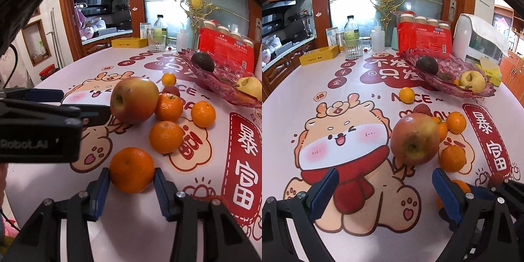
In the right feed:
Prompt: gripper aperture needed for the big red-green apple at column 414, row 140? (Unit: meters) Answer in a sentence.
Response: The width of the big red-green apple at column 414, row 140 is 0.061m.

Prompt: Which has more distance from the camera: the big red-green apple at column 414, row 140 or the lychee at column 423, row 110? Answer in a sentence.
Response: Looking at the lychee at column 423, row 110 and the big red-green apple at column 414, row 140, the one further back is the lychee.

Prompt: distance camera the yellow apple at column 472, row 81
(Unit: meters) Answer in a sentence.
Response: The camera is separated from the yellow apple at column 472, row 81 by 0.217m.

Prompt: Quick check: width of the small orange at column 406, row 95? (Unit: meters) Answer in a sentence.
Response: The true width of the small orange at column 406, row 95 is 0.032m.

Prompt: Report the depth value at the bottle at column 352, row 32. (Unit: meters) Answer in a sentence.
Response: The distance from the camera to the bottle at column 352, row 32 is 0.408m.

